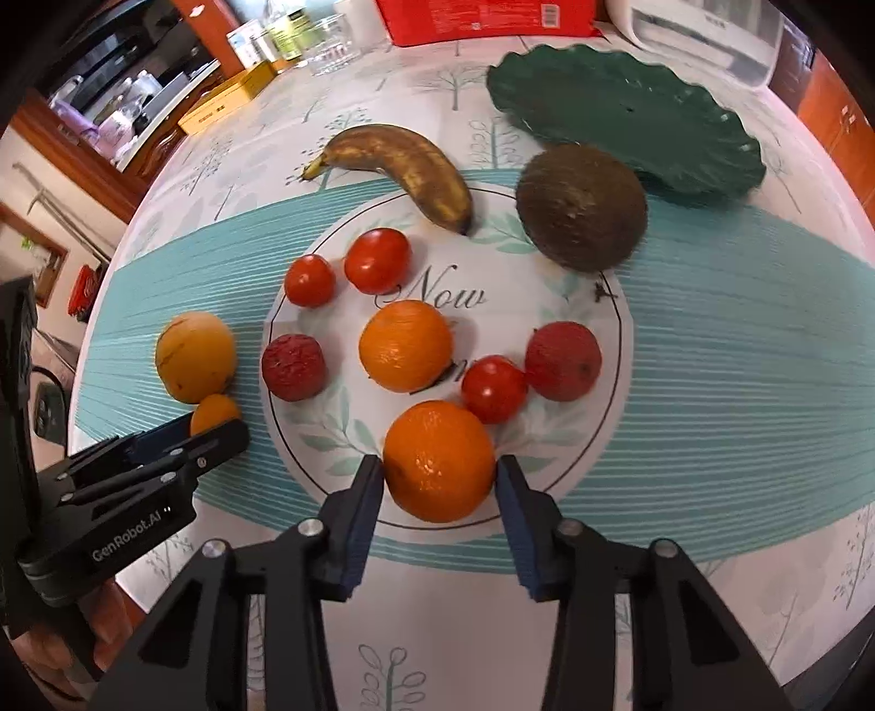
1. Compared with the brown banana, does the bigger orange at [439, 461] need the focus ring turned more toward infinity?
no
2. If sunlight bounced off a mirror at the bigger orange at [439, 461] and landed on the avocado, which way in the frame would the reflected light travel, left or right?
right
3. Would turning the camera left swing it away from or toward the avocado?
away from
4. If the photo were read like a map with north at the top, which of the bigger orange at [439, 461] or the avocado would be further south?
the bigger orange
